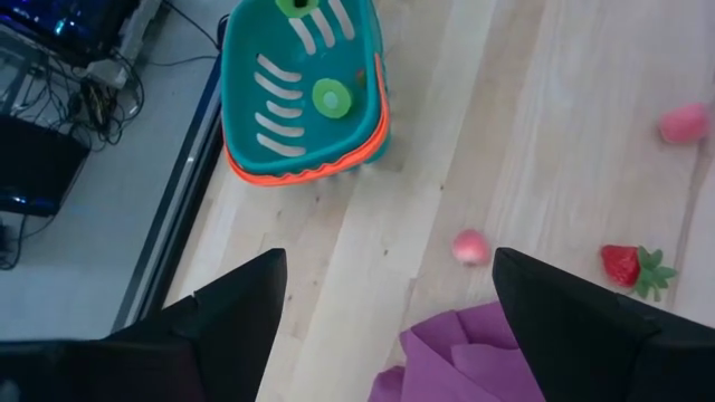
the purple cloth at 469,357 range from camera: 254 millimetres
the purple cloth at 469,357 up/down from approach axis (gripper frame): down by 133 millimetres
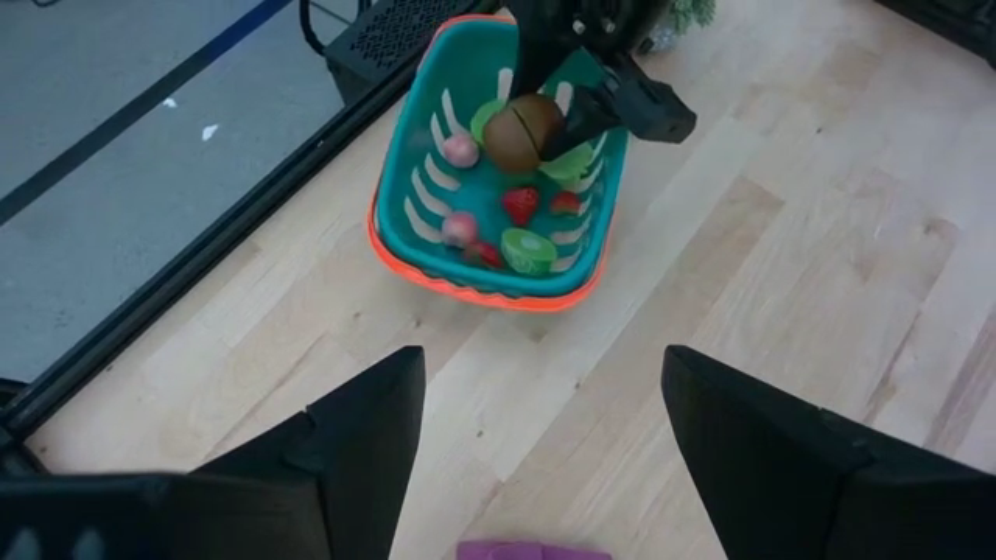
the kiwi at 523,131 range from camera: 375 millimetres
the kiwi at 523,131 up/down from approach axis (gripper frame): up by 35 millimetres
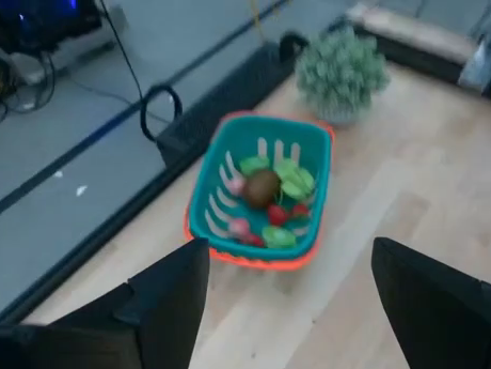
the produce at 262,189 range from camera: 496 millimetres
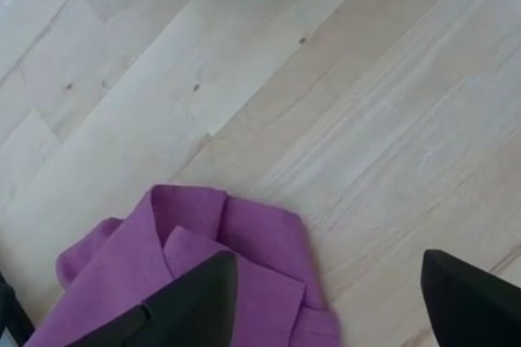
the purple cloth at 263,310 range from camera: 248 millimetres
